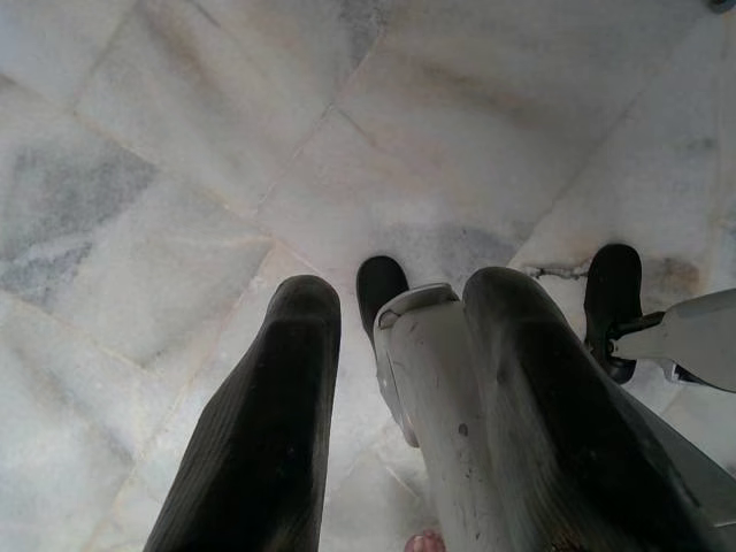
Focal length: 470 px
(1) Give me the range from the camera to the point at (403, 125). A rough figure will do.
Solution: The point at (403, 125) lies at roughly 603mm from the camera.
(2) Estimate the distance from the camera to the point at (160, 231). A rough figure will do.
Solution: The camera is separated from the point at (160, 231) by 613mm.
(3) Depth reading at the point at (92, 230)? A rough figure will do.
Solution: The depth of the point at (92, 230) is 611mm.
(4) If I'm looking through this camera, how far away is the point at (243, 246)? A rough figure will do.
Solution: From where the picture was taken, the point at (243, 246) is about 618mm away.
(5) is the camera less than 1000mm away from the point at (56, 462)
Solution: yes
(6) What's the camera's distance to the point at (58, 183)? A rough figure will do.
Solution: The depth of the point at (58, 183) is 603mm.
(7) Less than 340mm from the camera: is that where the point at (346, 143) is?
Solution: no
(8) how far between the point at (92, 230) and the point at (346, 143)
A rough figure will do.
Solution: The segment joining the point at (92, 230) and the point at (346, 143) has a length of 351mm.
